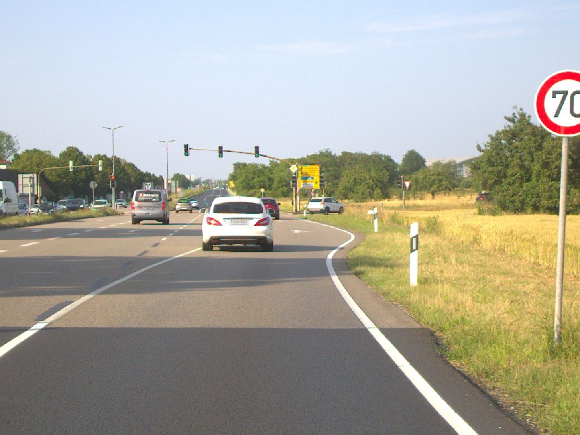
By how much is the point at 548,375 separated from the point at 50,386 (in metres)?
3.97

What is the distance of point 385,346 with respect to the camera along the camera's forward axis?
13.6 m

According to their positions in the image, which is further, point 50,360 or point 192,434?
point 50,360

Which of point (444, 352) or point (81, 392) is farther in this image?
point (444, 352)

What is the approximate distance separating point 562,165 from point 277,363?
188 feet

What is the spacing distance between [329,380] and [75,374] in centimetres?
212

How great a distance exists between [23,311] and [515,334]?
6371 mm

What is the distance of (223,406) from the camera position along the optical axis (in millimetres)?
9768

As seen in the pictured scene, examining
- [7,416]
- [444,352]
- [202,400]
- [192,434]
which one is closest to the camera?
[192,434]

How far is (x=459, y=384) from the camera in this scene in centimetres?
1104

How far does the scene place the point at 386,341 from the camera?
1409 centimetres

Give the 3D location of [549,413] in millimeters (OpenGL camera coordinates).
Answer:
(1865, -1402, -9897)

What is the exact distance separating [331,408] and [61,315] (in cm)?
779

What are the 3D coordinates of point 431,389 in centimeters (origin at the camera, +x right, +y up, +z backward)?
(110, -133, -1070)

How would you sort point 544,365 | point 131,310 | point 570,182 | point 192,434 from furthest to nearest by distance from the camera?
point 570,182
point 131,310
point 544,365
point 192,434

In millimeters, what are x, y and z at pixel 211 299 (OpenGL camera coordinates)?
(-1122, -1161, -19502)

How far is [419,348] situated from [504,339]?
3.47 ft

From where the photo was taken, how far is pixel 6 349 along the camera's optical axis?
1311cm

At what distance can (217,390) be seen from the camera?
415 inches

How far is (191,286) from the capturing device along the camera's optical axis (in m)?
22.3

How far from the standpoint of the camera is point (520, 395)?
1065 cm

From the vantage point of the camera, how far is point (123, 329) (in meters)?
15.1

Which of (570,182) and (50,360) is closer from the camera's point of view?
(50,360)
